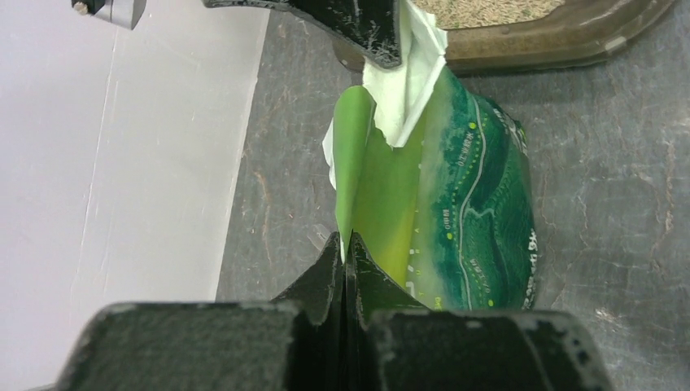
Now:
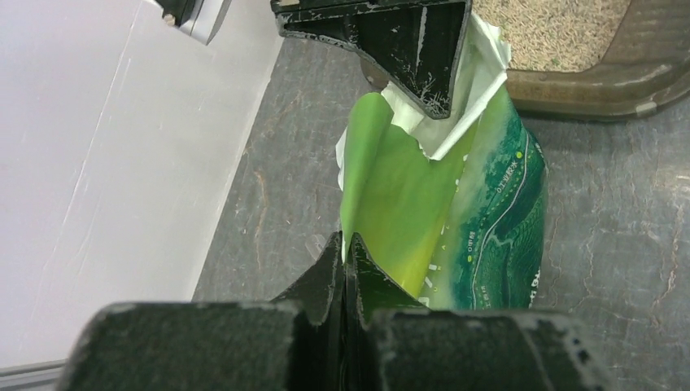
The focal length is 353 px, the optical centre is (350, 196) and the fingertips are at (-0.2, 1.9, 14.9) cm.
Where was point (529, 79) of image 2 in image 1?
[491, 35]
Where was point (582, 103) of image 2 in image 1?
[550, 50]
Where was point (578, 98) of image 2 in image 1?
[546, 45]
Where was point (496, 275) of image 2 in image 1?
[485, 246]
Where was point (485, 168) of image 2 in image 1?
[441, 146]
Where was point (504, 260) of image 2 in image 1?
[490, 230]
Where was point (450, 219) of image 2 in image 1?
[418, 202]
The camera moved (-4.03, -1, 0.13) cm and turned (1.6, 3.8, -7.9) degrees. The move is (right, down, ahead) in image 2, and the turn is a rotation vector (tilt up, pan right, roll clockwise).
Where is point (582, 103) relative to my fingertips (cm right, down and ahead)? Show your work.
In image 1: (550, 50)
Lens distortion: small
With the camera's turn undone = (550, 50) rotated by (-1.6, -3.8, 7.9) degrees = (535, 92)
Shift in x = 535 - 582 = -47 px
Pixels from centre = 535 - 350 = 185 px
Depth = (focal length * move right - pixels from centre * move ahead) / shift = (353 * (-4.03) - 185 * 0.13) / (-47) = (-1422.59 - 24.05) / (-47) = -1446.64 / (-47) = 30.8 cm
Right of the camera: about 20.4 cm
Down from the camera: about -8.3 cm
Offset = (right, down, depth) - fingertips = (20.4, -8.3, 30.8) - (-0.2, 1.9, 14.9) = (20.6, -10.2, 15.9) cm
Between the fingers? no
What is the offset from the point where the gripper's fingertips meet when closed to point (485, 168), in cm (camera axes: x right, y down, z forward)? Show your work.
In image 1: (441, 146)
Lens distortion: small
With the camera's turn undone = (441, 146) rotated by (-1.6, -3.8, 7.9) degrees = (421, 168)
Shift in x = 421 - 485 = -64 px
Pixels from centre = 421 - 350 = 71 px
Depth = (focal length * move right - pixels from centre * move ahead) / shift = (353 * (-4.03) - 71 * 0.13) / (-64) = (-1422.59 - 9.23) / (-64) = -1431.82 / (-64) = 22.4 cm
Right of the camera = (x - centre x) * depth / focal length = (485 - 350) * 22.4 / 353 = 8.6 cm
Down from the camera = (y - centre y) * depth / focal length = (168 - 196) * 22.4 / 353 = -1.8 cm
Offset = (right, down, depth) - fingertips = (8.6, -1.8, 22.4) - (-0.2, 1.9, 14.9) = (8.8, -3.7, 7.5) cm
Between the fingers? no
